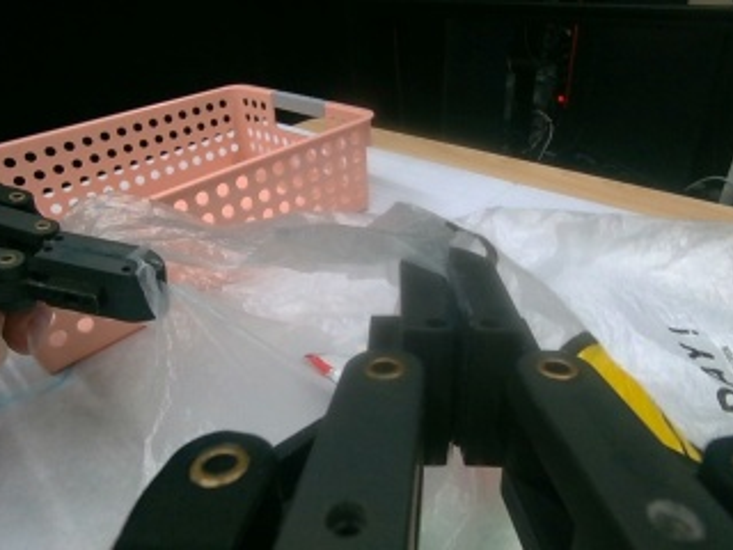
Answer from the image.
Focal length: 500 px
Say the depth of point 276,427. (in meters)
approximately 0.254 m
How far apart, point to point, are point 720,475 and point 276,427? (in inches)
approximately 8.9 in
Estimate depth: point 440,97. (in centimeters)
approximately 149.4 cm
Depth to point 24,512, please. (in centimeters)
approximately 23.0 cm
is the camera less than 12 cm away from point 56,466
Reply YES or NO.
NO
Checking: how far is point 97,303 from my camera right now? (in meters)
approximately 0.180 m
